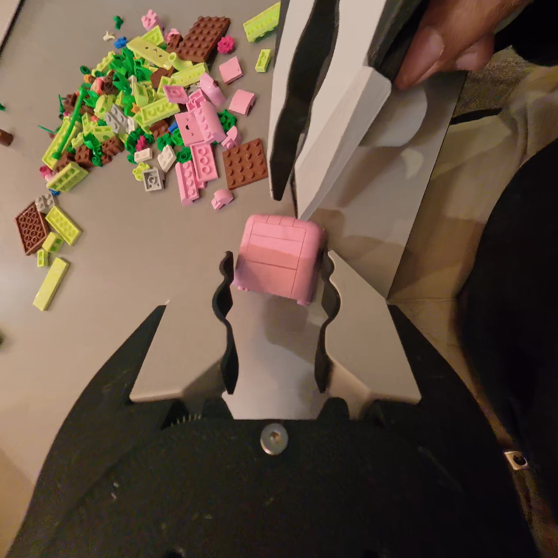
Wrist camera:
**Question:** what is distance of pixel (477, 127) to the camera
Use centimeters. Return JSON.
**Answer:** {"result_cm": 22.8}

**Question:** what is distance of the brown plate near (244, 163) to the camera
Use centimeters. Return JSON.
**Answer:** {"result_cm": 17.6}

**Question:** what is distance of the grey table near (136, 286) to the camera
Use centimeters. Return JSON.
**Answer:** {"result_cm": 19.1}

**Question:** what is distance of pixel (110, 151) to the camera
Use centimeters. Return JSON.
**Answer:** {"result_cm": 21.2}

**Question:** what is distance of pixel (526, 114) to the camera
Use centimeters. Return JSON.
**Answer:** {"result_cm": 20.6}

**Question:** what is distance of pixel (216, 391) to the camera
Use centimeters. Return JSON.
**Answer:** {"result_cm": 7.0}

